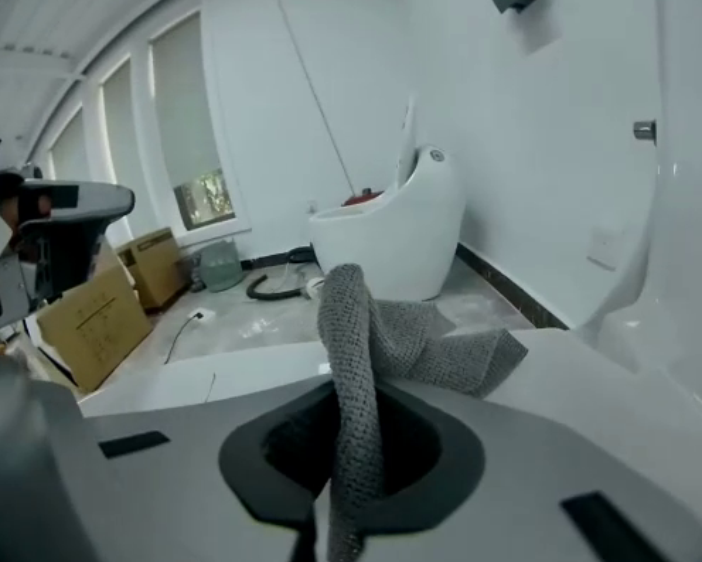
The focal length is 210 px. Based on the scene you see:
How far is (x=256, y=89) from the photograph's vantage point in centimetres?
124.2

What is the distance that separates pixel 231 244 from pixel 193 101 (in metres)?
1.490

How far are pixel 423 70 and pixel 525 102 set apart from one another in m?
1.057

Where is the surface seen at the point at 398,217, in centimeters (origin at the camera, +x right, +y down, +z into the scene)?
(16.8, -22.6, 72.9)

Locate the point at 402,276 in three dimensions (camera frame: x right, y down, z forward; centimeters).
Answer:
(21.0, -1.6, 85.6)

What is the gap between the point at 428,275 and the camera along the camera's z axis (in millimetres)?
848

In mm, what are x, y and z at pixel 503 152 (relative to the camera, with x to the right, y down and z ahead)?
(593, -497, 641)

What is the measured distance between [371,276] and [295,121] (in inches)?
53.93

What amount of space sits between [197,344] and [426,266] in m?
1.154

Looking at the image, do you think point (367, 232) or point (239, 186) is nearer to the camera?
point (367, 232)

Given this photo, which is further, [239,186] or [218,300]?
[239,186]

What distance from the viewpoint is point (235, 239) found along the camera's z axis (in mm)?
1779

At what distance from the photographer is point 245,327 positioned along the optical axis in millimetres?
1032

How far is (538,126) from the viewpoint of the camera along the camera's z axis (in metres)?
0.427

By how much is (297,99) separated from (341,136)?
455 millimetres

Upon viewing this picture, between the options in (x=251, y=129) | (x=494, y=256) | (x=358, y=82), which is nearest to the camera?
(x=494, y=256)

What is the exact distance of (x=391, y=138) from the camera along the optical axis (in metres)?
1.346

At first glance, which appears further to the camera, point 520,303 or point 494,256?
point 494,256

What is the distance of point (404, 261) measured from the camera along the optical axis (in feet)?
2.670

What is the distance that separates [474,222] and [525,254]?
407 mm

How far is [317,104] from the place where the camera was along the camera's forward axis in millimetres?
1281

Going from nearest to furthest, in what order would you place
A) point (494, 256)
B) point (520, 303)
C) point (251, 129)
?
1. point (520, 303)
2. point (494, 256)
3. point (251, 129)

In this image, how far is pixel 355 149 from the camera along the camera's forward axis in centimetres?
140.9
